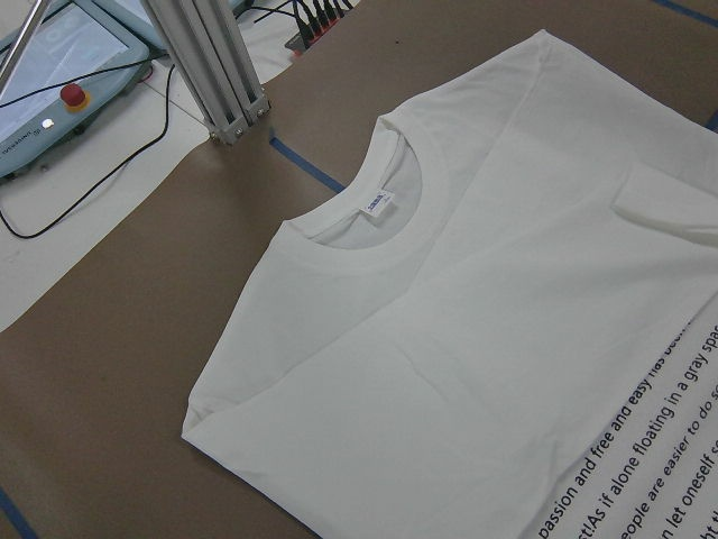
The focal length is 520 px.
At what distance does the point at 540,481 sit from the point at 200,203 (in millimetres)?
398

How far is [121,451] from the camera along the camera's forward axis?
0.436m

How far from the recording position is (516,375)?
0.420m

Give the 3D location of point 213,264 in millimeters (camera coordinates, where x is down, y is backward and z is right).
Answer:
(-8, -500, -140)

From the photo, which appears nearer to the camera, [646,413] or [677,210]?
[646,413]

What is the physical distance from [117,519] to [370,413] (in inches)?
8.60

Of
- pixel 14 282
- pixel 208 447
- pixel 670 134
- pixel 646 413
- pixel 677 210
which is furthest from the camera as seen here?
pixel 14 282

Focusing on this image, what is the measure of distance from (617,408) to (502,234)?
17.3 cm

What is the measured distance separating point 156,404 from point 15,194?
0.438 metres

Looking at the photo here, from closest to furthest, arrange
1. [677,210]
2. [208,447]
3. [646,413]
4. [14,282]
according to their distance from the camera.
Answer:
[646,413], [208,447], [677,210], [14,282]

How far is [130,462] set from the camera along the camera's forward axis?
432 mm

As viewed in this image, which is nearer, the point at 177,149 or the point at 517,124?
the point at 517,124

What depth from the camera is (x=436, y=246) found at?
1.575 feet

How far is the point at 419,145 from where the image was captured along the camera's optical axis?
52.8cm

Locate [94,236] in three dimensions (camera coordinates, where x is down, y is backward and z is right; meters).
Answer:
(-0.046, -0.658, -0.334)

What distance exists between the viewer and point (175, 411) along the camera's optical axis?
1.462 ft

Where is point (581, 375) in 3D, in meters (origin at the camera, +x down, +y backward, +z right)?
(0.082, -0.414, 0.176)

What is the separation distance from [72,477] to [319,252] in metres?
0.283

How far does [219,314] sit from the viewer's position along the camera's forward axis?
478mm

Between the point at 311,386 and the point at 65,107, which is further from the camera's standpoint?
the point at 65,107

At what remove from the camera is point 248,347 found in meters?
0.461

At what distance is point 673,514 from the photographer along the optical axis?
1.212ft

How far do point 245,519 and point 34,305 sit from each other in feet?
0.964
